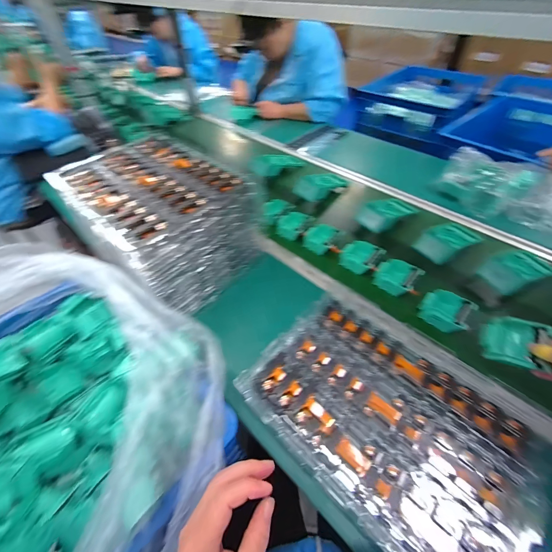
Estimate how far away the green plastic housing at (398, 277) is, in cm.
59.9
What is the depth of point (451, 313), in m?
0.519
